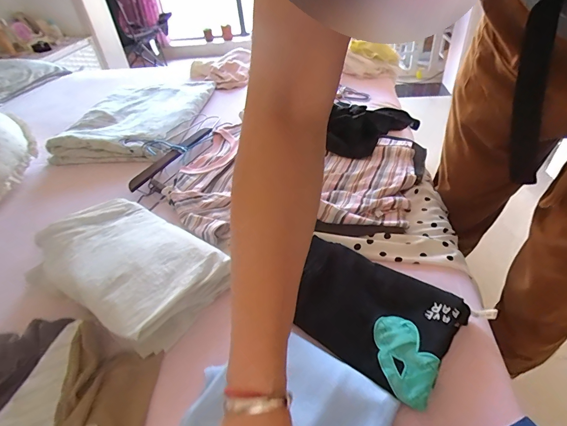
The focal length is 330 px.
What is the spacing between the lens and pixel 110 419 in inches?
15.38

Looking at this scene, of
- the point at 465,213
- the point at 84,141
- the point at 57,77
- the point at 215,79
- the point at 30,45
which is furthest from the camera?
the point at 30,45

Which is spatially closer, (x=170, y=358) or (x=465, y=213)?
(x=170, y=358)

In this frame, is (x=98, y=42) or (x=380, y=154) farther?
(x=98, y=42)

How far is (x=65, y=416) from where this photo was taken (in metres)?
0.381

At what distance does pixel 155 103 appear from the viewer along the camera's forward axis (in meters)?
1.095

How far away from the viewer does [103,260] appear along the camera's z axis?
19.64 inches

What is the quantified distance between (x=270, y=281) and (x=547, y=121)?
17.22 inches

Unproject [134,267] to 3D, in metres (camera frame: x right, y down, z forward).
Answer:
(-0.222, 0.081, 0.494)

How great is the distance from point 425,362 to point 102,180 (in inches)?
34.43

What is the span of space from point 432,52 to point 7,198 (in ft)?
8.702

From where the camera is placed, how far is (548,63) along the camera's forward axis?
39.7 centimetres

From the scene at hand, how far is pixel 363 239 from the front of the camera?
56.9 cm

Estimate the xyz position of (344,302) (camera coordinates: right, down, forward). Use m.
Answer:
(0.087, 0.129, 0.478)

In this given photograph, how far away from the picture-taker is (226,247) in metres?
0.601

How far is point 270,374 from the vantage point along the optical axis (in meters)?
0.215

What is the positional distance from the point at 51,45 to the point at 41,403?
214.2 centimetres

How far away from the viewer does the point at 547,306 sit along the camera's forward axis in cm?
48.3

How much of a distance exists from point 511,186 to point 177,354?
0.636m

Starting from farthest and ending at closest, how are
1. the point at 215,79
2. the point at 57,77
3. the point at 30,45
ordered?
the point at 30,45
the point at 57,77
the point at 215,79

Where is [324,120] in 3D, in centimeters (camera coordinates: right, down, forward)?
(3.5, -7.9, 28.3)

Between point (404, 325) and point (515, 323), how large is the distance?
0.767ft
